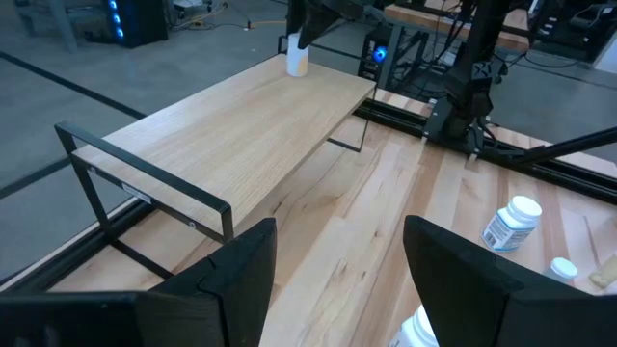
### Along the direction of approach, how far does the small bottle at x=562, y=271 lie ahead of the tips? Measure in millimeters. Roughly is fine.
225 mm

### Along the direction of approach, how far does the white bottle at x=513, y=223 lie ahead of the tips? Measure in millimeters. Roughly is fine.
294 mm

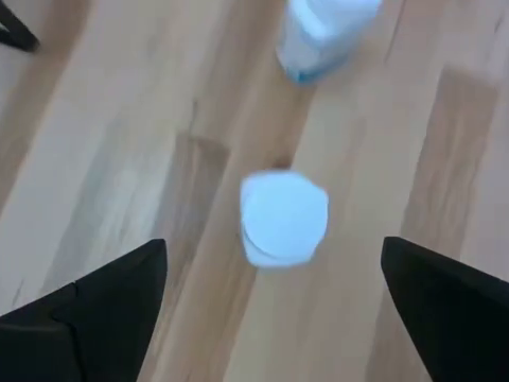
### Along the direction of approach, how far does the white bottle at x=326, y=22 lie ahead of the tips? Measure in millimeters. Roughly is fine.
109 mm

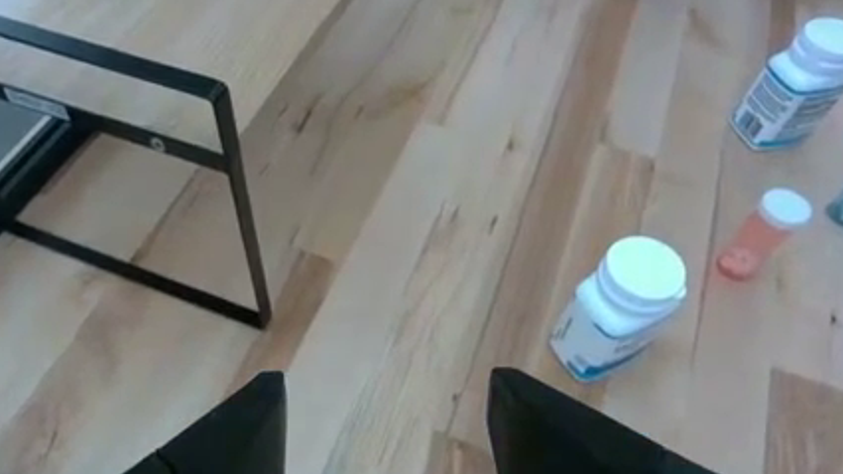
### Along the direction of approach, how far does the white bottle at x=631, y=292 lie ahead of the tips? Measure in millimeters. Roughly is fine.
196 mm

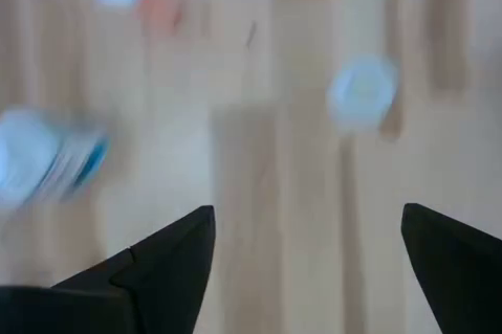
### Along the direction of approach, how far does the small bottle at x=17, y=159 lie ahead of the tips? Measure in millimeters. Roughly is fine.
63 mm

